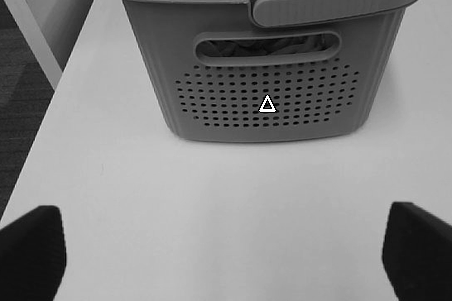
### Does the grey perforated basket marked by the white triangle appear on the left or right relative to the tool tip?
Right

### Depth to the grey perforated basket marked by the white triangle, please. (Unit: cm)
Around 39.6 cm

